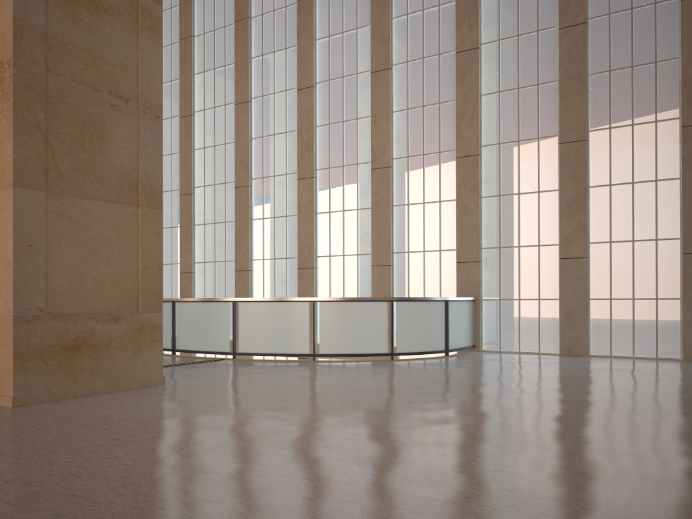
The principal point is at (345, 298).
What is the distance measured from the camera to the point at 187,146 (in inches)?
1049

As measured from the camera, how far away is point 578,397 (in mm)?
10363

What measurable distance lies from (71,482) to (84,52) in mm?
8228

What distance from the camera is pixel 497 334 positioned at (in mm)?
19353

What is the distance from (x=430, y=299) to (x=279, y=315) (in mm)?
4362

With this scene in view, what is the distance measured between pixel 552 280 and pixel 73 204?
13.7 m

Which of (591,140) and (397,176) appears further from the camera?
(397,176)

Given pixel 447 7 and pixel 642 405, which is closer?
pixel 642 405

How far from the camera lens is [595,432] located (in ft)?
24.9

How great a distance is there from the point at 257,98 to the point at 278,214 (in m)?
5.00

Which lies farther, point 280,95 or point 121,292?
point 280,95

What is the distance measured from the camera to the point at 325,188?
2291cm

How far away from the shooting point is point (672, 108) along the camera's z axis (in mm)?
16740

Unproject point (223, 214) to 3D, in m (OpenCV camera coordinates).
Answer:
(-5.27, -3.62, 25.70)

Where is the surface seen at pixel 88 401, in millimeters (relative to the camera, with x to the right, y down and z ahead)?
(-4335, 1726, 10082)

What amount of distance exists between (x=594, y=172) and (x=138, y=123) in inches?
512

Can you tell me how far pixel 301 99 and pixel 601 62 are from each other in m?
10.9

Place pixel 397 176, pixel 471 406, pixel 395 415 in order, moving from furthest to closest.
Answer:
pixel 397 176, pixel 471 406, pixel 395 415

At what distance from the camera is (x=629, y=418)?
846 cm

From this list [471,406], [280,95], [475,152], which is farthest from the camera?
[280,95]

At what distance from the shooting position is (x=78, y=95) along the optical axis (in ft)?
34.6

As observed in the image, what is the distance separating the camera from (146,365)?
1174 centimetres

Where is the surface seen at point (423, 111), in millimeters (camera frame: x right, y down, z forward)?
(2680, -6497, 20715)
